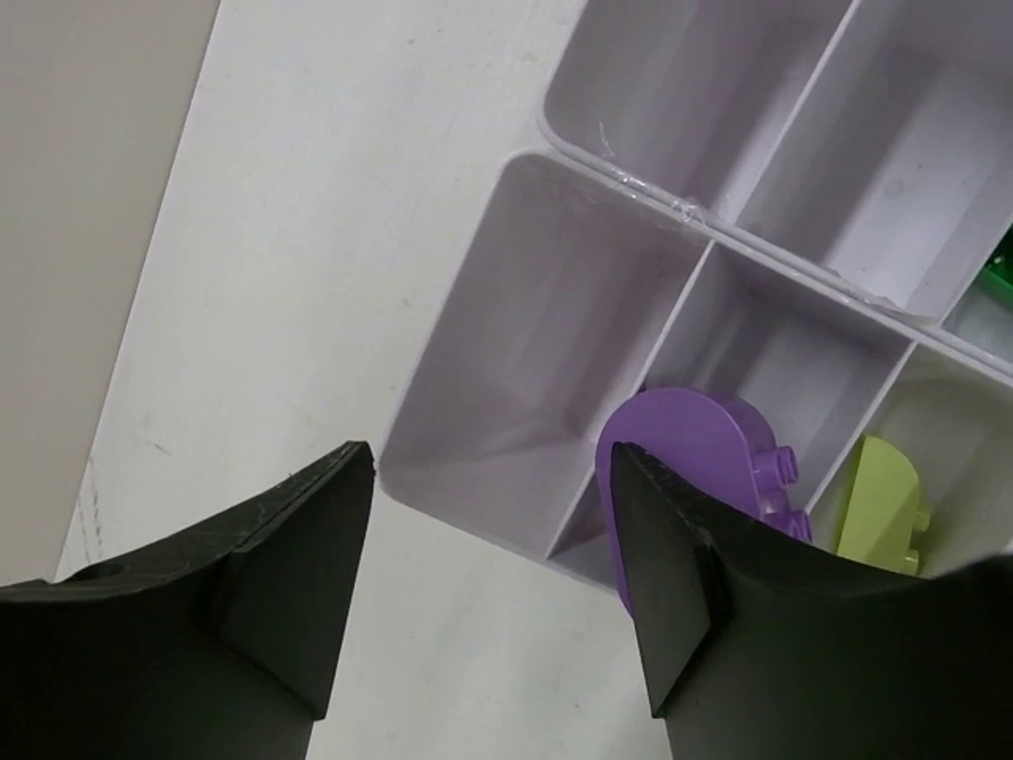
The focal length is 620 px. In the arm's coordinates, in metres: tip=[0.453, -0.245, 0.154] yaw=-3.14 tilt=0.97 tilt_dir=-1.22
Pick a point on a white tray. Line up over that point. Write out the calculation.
White tray: pixel (776, 206)
Where the gripper would land: (635, 424)
Gap right in the image ≈ 0.063 m
Gap up in the image ≈ 0.063 m
Image right, in the arm's axes = (cos(yaw), sin(yaw)) = (cos(-3.14), sin(-3.14)) = (-1.000, -0.002)
Image up, in the arm's axes = (-sin(yaw), cos(yaw)) = (0.002, -1.000)
Move = gap right × image right + gap up × image up = 0.063 × (-1.000, -0.002) + 0.063 × (0.002, -1.000) = (-0.063, -0.063) m
New position = tip + move = (0.453, -0.245) + (-0.063, -0.063) = (0.390, -0.308) m
Distance to move = √((-0.063)² + (-0.063)²) = 0.089 m
Lined up before moving (within 0.02 m)? 0.089 ≥ 0.02, so no
